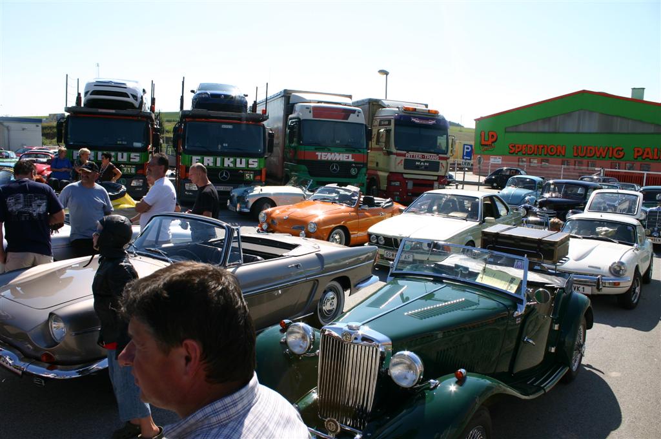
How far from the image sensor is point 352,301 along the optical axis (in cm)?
757

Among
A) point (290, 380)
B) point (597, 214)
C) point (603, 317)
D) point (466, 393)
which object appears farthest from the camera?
point (597, 214)

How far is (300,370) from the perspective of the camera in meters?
3.83

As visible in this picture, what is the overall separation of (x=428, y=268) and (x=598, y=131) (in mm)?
40360

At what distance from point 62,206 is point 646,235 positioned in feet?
31.1

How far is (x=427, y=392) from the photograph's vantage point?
10.6 ft

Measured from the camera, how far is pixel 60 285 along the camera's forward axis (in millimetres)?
4500

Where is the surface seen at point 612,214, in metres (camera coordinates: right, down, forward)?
(5.64, -0.11, 10.23)

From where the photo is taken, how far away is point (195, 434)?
1.24 m

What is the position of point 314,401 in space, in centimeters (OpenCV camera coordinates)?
(-11, 123, 347)

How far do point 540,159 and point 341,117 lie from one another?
29.9 m

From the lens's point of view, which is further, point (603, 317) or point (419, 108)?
point (419, 108)

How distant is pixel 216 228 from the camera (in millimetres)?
5141

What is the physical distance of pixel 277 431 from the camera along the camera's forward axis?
1299mm

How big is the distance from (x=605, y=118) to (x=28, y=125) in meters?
50.9

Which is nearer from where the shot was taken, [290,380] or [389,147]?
[290,380]

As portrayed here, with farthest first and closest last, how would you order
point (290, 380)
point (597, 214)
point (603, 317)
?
1. point (597, 214)
2. point (603, 317)
3. point (290, 380)

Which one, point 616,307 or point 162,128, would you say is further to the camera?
point 162,128

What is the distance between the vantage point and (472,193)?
1051cm

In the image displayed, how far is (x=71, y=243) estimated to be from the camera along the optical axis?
598 centimetres

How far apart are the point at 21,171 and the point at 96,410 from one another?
2.62 metres

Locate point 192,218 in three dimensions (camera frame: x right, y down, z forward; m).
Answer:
(-1.41, -0.01, 5.22)

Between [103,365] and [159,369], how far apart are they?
10.0ft
